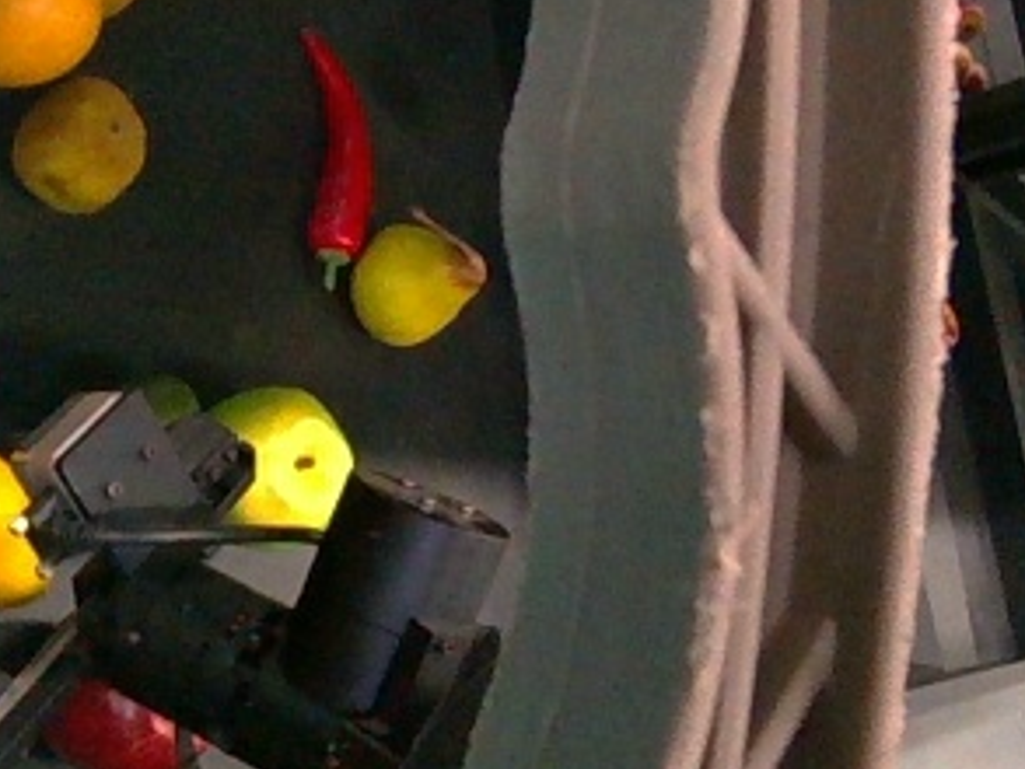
**Compared to 2 inches, is the lemon at column 82, row 141 wider?**
Yes

**Distance between the lemon at column 82, row 141 and the red chilli at column 344, row 180 please
Give it in inches. Write numbers in words.**
Eight inches

